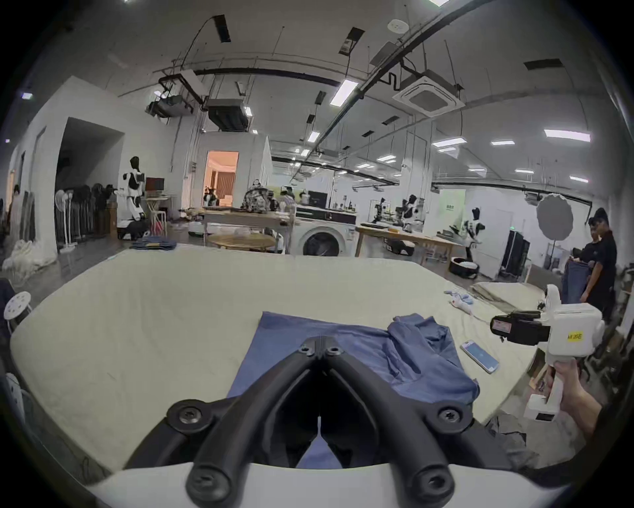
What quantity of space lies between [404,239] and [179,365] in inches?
82.48

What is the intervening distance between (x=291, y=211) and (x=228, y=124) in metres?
5.252

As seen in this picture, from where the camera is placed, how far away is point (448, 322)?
0.588 meters

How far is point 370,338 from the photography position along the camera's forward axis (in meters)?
0.481

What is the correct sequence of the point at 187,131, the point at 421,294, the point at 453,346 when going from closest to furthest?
the point at 453,346
the point at 421,294
the point at 187,131

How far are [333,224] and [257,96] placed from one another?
7806mm

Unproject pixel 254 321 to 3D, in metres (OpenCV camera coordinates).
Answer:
(-0.175, 0.187, 0.489)

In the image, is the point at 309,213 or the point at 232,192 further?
the point at 232,192

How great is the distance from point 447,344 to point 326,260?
0.850m

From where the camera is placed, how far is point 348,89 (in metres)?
2.848

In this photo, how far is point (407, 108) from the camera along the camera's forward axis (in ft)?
17.074

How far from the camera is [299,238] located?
167.8 centimetres

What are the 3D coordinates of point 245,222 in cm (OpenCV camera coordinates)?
(-66.1, -29.6, 163.6)

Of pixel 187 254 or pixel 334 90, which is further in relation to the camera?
pixel 334 90

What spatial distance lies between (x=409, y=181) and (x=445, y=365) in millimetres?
7281

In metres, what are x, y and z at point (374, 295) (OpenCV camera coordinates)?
(0.246, 0.176, 0.768)

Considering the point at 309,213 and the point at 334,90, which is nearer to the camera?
the point at 309,213

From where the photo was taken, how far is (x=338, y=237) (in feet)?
5.764

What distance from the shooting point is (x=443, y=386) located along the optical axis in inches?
11.68

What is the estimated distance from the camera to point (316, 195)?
8.154m

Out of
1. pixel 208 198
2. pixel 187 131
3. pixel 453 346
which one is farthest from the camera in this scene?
pixel 187 131

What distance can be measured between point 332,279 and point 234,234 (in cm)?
155.7

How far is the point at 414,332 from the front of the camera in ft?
1.567
